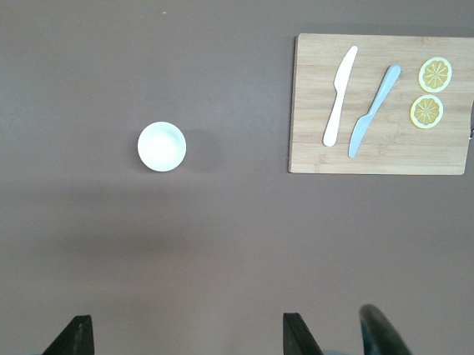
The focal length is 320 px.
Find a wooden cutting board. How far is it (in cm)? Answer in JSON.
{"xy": [399, 133], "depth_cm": 57.8}
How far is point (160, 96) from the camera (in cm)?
56.8
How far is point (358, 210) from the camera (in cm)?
61.4
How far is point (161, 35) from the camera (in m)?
0.549
